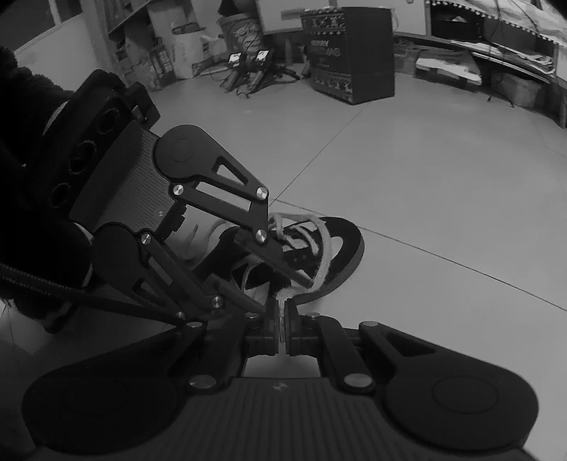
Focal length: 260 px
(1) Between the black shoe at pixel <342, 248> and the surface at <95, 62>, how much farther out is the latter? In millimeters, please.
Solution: About 1294 millimetres.
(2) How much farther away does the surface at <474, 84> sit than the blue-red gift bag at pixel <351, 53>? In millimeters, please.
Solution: About 153 millimetres.
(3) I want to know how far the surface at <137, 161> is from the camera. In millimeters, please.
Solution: About 151 millimetres.
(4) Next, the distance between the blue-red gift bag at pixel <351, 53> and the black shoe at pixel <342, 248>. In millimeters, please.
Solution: About 562 millimetres.
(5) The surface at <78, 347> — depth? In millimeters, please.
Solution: About 304 millimetres.
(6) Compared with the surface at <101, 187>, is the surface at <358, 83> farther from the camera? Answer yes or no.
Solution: Yes.
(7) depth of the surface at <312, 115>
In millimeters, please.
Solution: About 644 millimetres.
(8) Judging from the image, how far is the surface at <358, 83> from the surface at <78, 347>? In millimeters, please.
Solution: About 862 millimetres.
